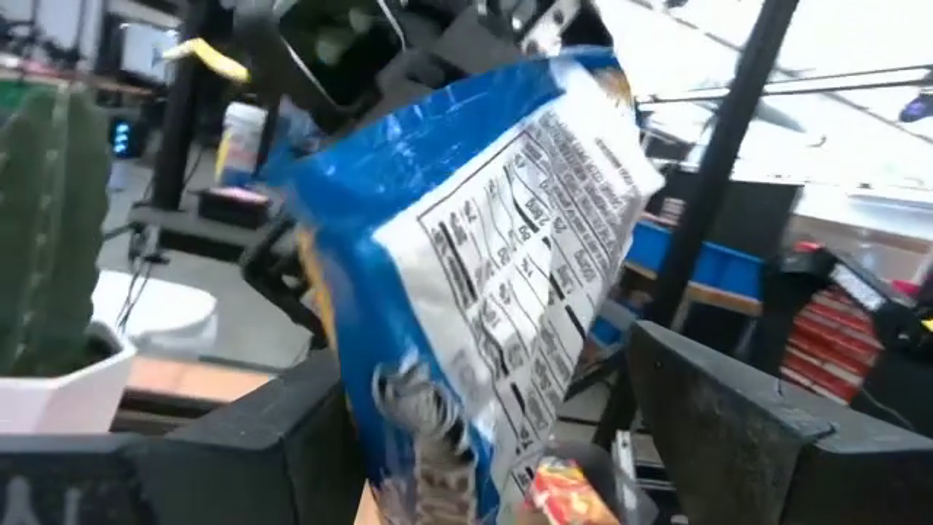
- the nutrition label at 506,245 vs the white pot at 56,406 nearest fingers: the nutrition label
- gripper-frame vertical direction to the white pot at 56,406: down
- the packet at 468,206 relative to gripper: 1.0 centimeters left, 4.0 centimeters up, 2.7 centimeters back
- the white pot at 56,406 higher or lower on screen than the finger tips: lower
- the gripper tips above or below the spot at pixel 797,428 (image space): above
